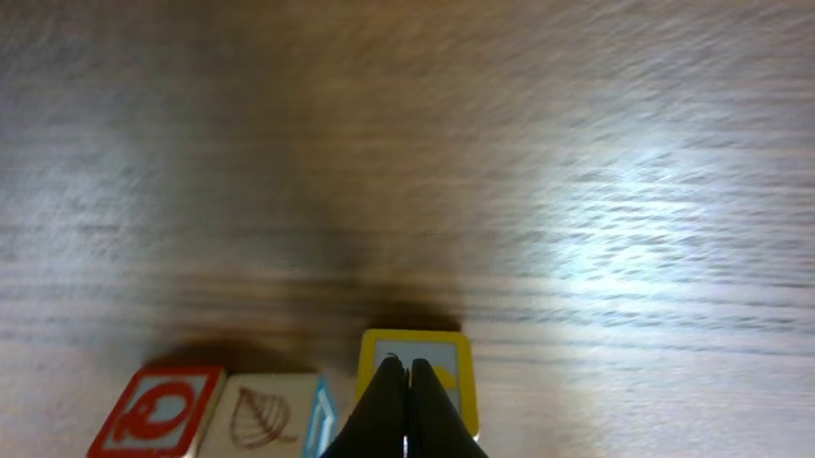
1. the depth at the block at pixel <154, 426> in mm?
It's about 116 mm away.
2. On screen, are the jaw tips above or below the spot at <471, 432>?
In the 2D image, the jaw tips are above the spot at <471, 432>.
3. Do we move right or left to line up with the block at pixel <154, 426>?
I'm going with left.
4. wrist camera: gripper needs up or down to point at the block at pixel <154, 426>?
That's a move down.
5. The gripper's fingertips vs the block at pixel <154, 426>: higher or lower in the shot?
In the shot, the gripper's fingertips appear higher than the block at pixel <154, 426>.
